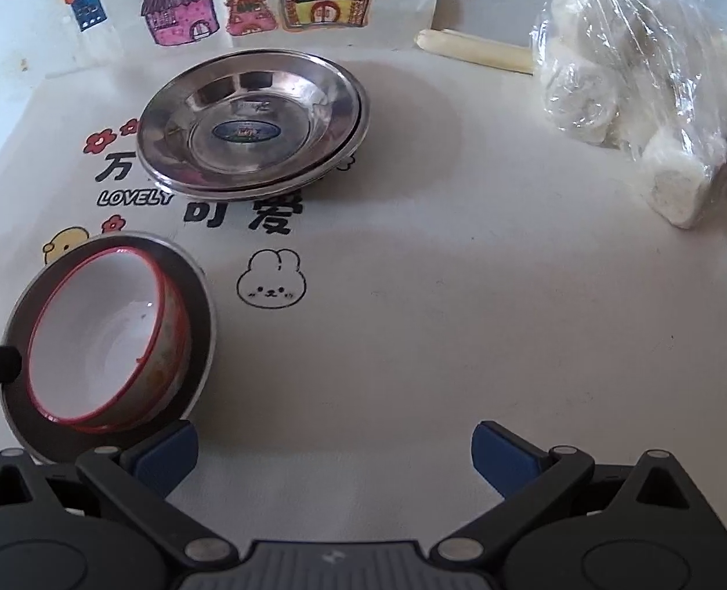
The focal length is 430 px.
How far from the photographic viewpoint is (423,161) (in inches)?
11.81

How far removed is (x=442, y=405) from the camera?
22.2 cm

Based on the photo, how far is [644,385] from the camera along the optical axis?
0.228m

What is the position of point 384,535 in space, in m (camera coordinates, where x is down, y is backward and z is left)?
(0.119, -0.189, -0.012)

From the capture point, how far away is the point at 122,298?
0.195 meters

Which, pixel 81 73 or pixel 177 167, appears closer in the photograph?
pixel 177 167

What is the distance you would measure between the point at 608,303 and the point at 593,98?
0.553 ft

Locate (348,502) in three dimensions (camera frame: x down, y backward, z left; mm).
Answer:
(103, -196, 7)

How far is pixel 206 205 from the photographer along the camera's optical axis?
27.5 centimetres

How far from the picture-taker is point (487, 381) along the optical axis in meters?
0.228

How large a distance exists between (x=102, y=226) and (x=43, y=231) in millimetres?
60

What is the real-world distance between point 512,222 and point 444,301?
0.081 m

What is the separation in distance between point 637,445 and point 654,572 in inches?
8.50

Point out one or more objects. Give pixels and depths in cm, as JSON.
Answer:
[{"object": "dark metal bowl", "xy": [199, 313], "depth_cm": 18.3}, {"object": "cream stick", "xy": [475, 49], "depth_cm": 34.6}]

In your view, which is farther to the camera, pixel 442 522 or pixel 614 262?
pixel 614 262

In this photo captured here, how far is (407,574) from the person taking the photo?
0.160 feet

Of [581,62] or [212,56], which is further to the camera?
[212,56]

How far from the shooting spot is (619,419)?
0.218 meters
